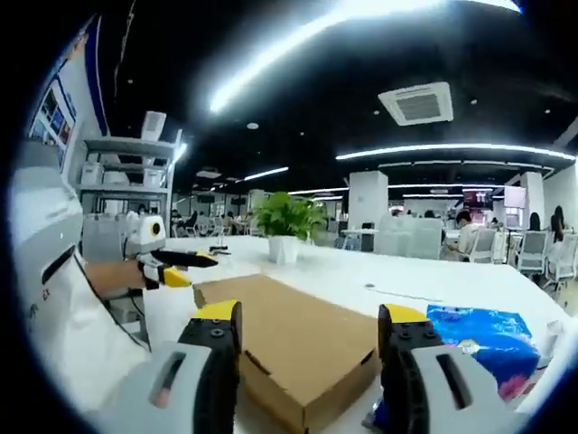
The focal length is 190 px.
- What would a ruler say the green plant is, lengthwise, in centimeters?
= 34.4
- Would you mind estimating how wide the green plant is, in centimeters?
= 18.0
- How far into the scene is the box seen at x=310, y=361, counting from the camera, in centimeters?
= 12.9
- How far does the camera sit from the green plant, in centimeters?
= 84.7
